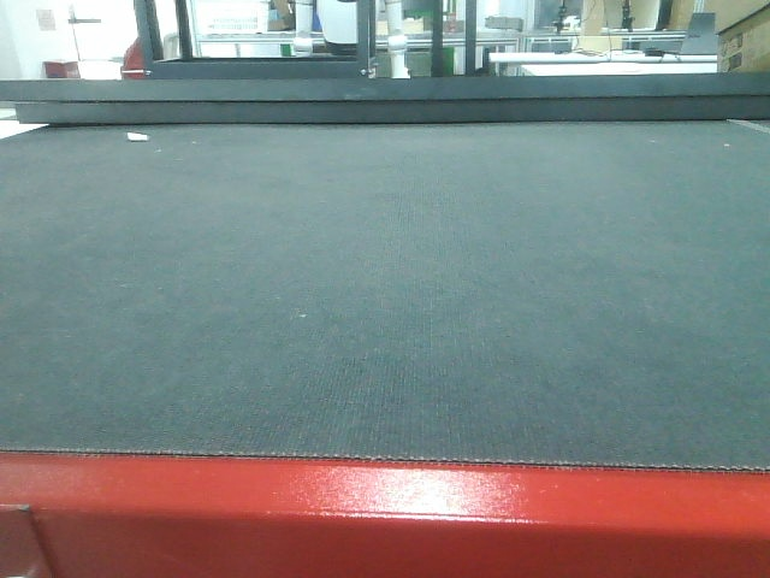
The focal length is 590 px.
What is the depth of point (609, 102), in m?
1.05
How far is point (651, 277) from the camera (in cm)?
45.2
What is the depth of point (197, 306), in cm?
42.4
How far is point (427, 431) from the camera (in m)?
0.29
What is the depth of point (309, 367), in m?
0.35
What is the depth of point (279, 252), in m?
0.52
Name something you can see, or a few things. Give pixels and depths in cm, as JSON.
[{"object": "dark grey carpet mat", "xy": [586, 293], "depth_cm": 42.9}, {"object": "cardboard box right edge", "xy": [744, 46], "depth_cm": 109.6}, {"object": "dark metal frame rack", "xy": [363, 66], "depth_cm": 181.1}, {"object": "dark grey stacked boards", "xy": [631, 96], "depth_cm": 105.1}]
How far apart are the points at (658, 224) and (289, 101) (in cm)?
74.3
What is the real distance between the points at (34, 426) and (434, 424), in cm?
20.1
